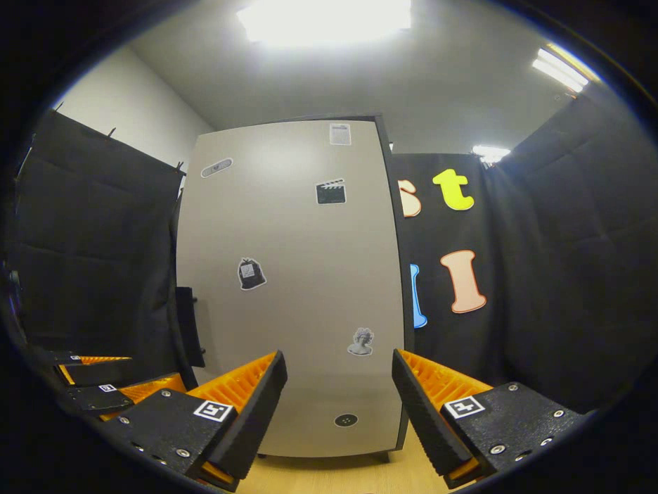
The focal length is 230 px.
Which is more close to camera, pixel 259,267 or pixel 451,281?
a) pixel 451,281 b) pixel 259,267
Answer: b) pixel 259,267
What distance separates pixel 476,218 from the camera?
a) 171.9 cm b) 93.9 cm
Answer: b) 93.9 cm
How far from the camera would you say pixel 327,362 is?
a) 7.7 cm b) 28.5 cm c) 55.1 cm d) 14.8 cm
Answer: b) 28.5 cm
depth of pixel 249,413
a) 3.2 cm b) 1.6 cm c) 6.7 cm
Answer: c) 6.7 cm
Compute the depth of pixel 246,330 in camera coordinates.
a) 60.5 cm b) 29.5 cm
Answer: b) 29.5 cm
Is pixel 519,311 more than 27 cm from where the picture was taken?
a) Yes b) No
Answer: a) Yes
